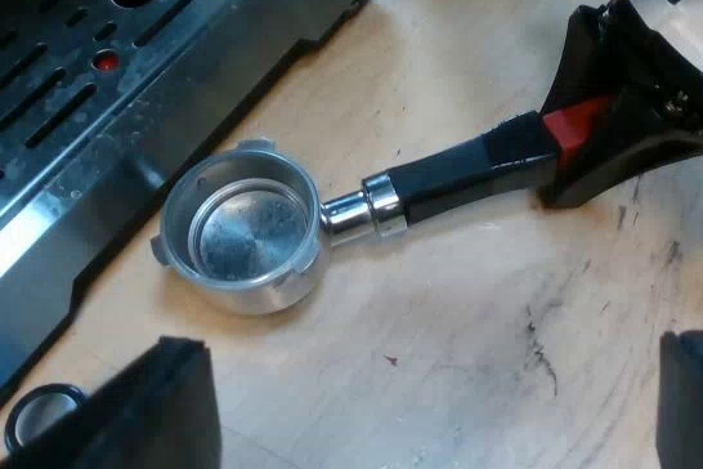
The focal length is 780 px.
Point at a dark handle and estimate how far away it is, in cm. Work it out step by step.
Pixel: (513, 157)
Edge pixels: (402, 204), (556, 141)
Size in the image = √((556 − 402)² + (204 − 141)²) = 166 px
Real size ≈ 6.7 cm
Distance = focal length × real size / size in the image = 780 × 6.7 / 166 = 31.5 cm
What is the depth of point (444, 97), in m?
0.391
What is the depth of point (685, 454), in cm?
11.1
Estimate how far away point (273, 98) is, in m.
0.385
